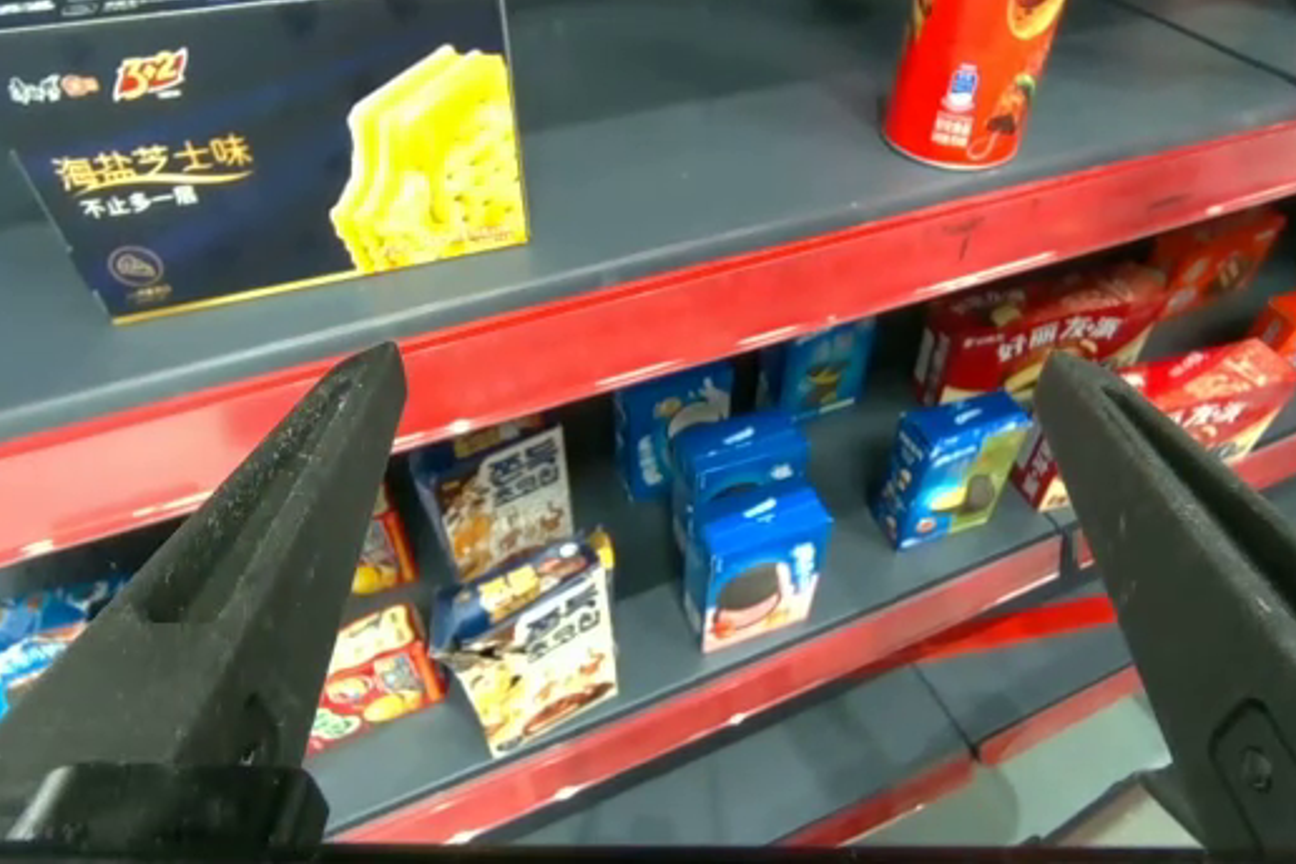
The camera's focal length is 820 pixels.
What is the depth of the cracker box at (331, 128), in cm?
25.4
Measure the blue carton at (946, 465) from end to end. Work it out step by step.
True size ≈ 14.2 cm
Endpoints: (913, 544), (976, 396)
Apparent size = √((976 - 913)² + (544 - 396)²) = 161 px
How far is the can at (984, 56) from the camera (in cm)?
35.1
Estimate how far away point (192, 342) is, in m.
0.284
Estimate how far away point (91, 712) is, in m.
0.068
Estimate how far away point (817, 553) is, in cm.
60.7
